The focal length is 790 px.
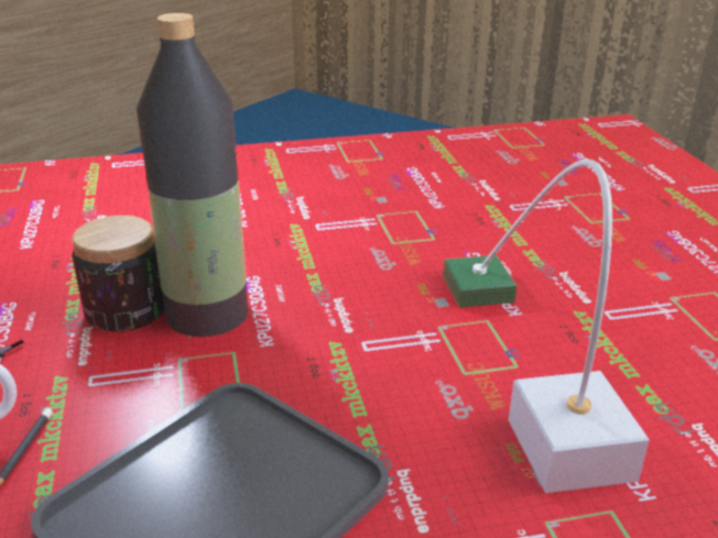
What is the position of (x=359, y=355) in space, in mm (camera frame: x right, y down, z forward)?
(0, 86, 783)

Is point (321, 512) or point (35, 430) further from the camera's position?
point (35, 430)

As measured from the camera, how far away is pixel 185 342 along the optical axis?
31.51 inches

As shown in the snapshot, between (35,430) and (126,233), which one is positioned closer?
(35,430)

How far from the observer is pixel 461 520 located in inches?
23.79

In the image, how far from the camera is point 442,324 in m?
0.83

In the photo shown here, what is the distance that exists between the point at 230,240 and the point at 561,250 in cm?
42.2

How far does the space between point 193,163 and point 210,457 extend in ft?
0.85

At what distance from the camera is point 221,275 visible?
782 millimetres

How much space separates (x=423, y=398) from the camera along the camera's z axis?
728 mm

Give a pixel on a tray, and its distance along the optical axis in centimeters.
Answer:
(219, 483), 63.0 centimeters

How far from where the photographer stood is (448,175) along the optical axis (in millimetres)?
1165

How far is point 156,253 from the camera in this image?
79.0cm

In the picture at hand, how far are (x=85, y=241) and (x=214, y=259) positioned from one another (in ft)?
0.44

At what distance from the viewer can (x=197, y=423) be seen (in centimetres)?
69.2

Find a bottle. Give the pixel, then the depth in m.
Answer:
(193, 186), 0.724 m

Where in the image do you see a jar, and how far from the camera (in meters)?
(118,273), 0.775 meters

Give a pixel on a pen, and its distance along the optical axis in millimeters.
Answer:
(22, 448), 657 millimeters

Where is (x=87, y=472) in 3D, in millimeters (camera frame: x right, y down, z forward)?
(-218, 163, 630)

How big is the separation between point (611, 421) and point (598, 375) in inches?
2.33
